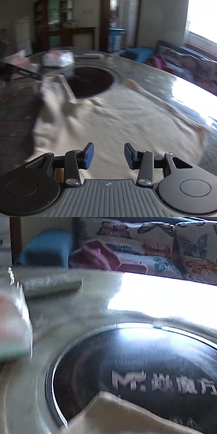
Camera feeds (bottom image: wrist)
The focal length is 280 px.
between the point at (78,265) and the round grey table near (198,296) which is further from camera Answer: I'd go with the point at (78,265).
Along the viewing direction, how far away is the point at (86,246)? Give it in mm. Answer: Around 1556mm.
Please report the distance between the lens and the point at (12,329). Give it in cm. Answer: Looks like 26.6cm.
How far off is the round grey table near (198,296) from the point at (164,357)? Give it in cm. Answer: Around 23.9cm, point to point.
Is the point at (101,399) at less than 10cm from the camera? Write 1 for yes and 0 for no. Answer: 0
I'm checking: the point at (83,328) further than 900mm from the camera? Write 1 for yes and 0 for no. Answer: 0
